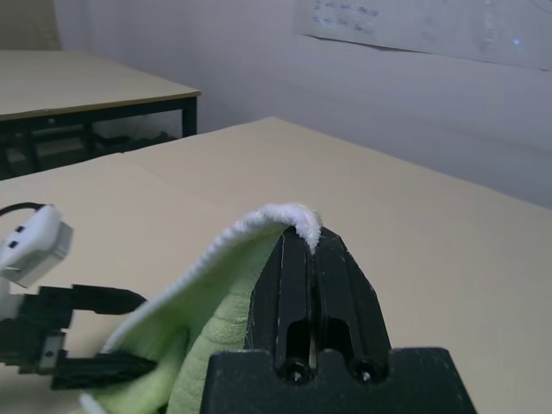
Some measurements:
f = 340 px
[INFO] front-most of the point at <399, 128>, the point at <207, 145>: point at <207, 145>
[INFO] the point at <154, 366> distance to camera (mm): 290
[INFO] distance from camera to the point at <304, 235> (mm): 113
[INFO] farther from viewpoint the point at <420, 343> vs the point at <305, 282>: point at <420, 343>
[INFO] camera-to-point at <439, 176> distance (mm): 979
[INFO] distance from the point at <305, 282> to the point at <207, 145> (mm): 892
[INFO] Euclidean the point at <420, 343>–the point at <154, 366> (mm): 321
